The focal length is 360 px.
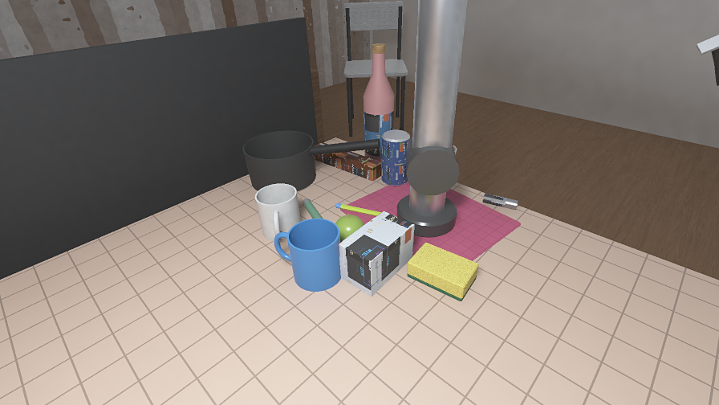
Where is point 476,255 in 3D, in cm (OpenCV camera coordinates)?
(21.5, 9.7, 66.3)

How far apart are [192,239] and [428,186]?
480mm

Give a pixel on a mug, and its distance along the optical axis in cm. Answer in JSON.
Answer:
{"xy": [313, 263], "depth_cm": 56.6}

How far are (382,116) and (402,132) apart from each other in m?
0.071

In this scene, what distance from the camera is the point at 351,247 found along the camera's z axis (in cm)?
57.4

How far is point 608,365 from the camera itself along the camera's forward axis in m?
0.477

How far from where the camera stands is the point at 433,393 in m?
0.453

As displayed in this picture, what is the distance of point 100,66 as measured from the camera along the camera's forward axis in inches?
28.66

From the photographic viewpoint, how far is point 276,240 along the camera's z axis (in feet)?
2.035

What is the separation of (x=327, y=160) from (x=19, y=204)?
0.655m

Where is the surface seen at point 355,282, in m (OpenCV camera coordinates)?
(-0.006, 0.133, 0.598)

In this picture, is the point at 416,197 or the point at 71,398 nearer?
the point at 71,398

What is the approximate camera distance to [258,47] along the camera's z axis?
95.8 cm

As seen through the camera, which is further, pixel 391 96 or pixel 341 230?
pixel 391 96

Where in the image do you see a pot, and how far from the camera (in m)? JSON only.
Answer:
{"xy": [291, 166], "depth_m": 0.830}

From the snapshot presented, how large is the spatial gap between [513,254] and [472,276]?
134mm

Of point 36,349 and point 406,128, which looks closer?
point 36,349

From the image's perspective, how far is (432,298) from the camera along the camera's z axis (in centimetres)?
58.1

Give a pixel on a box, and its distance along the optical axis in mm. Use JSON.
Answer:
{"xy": [352, 163], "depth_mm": 919}

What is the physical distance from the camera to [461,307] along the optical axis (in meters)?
0.565
